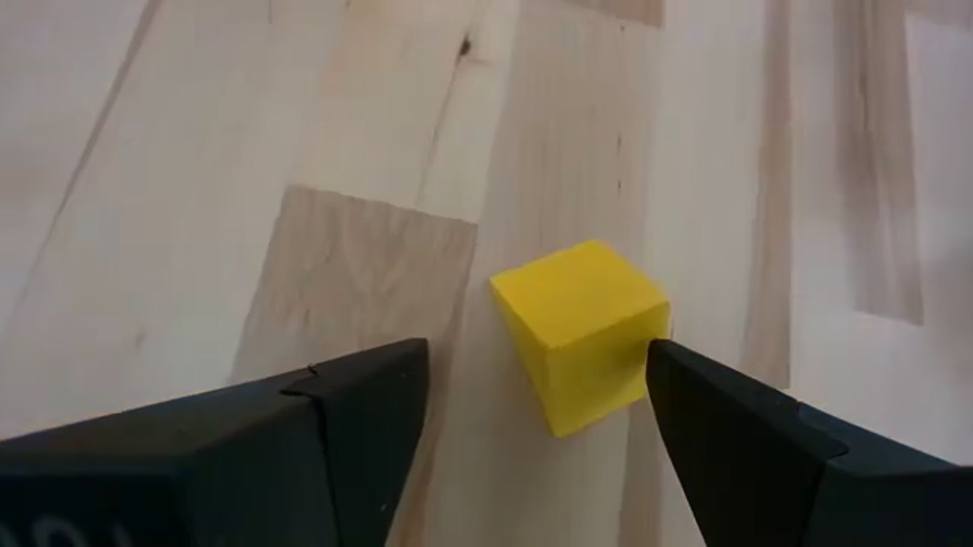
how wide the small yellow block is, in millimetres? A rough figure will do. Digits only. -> 33
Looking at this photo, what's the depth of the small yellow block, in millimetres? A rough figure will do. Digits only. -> 105
